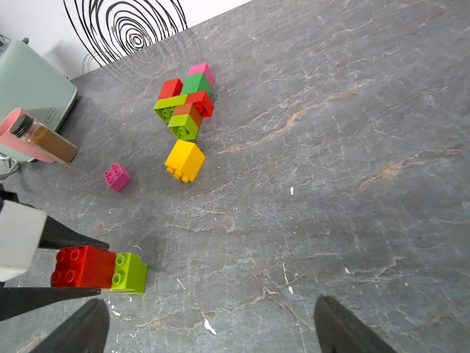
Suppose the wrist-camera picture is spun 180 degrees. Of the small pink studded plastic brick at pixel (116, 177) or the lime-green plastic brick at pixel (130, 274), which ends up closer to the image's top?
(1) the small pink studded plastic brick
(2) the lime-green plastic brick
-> (2) the lime-green plastic brick
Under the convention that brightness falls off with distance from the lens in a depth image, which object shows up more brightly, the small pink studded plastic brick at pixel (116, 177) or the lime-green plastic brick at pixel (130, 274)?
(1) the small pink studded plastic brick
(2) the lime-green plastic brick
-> (2) the lime-green plastic brick
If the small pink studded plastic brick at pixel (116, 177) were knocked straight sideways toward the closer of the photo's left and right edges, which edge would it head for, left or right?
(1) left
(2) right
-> (1) left
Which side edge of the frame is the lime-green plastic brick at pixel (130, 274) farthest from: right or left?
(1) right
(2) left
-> (1) right
